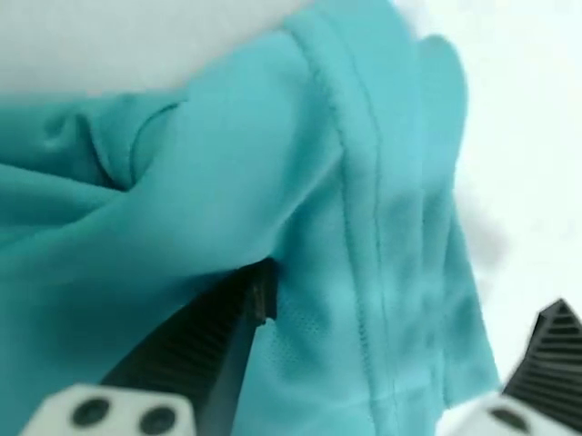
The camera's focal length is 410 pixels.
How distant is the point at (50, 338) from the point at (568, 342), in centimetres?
Around 14.1 centimetres, point to point.
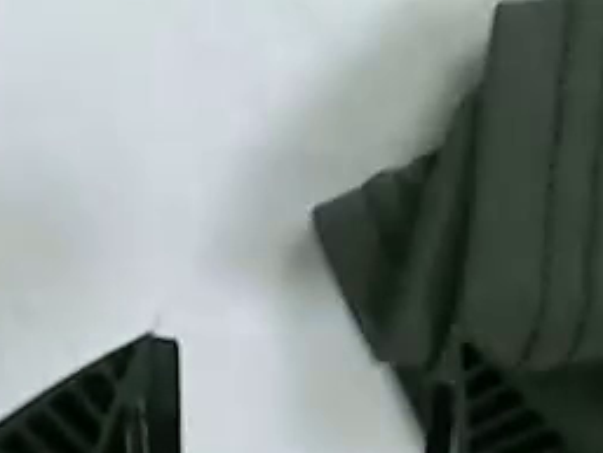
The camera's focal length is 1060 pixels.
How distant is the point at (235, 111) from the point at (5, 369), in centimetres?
Around 7.4 centimetres, point to point.
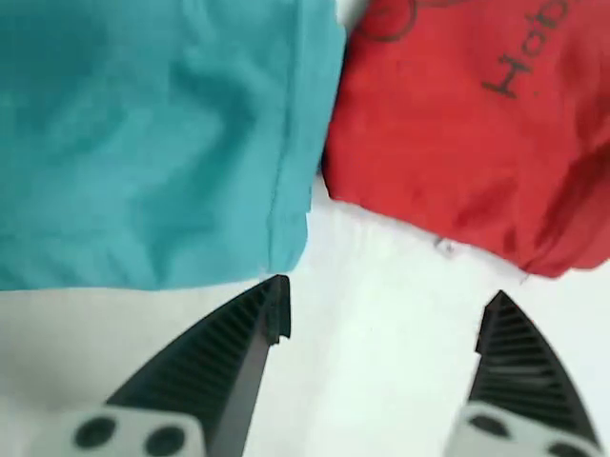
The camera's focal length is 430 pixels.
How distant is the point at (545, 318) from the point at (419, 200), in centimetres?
Around 11.5 centimetres, point to point.
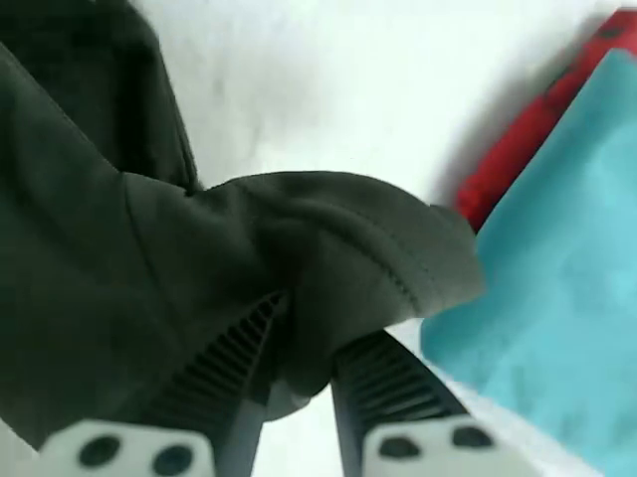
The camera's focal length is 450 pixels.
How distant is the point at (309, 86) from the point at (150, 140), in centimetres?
Around 6.7 centimetres, point to point.
